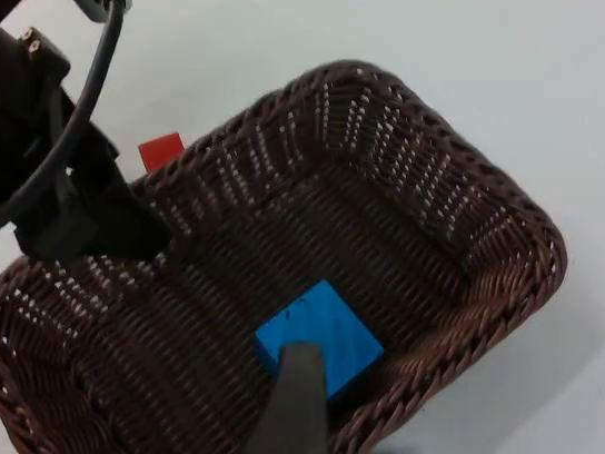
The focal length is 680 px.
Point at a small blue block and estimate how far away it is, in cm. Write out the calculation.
Pixel: (319, 319)
Edges: (284, 310), (347, 384)
Apparent size = sqrt((347 - 284)^2 + (384 - 310)^2) = 97 px
Physical size: about 5.0 cm
Depth = focal length * physical size / apparent size = 680 * 5.0 / 97 = 35.1 cm
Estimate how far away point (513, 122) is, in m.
0.49
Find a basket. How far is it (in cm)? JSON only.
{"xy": [339, 181], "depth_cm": 46.3}
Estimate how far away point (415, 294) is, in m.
0.42
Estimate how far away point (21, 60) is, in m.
0.28
